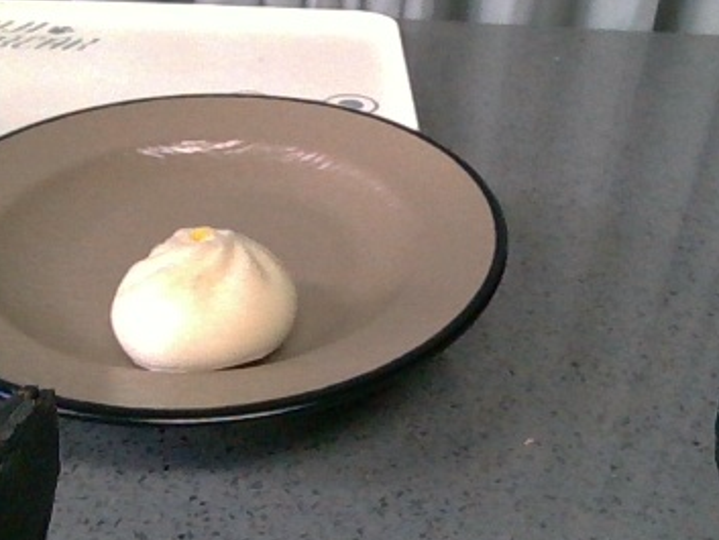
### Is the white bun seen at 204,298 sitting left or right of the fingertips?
Left

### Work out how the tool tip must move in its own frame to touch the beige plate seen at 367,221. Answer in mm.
Right 18mm, then down 101mm, then forward 227mm

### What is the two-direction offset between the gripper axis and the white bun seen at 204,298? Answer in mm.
Left 38mm, then down 67mm

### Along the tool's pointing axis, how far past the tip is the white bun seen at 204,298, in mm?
120mm

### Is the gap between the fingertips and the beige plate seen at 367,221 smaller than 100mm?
No

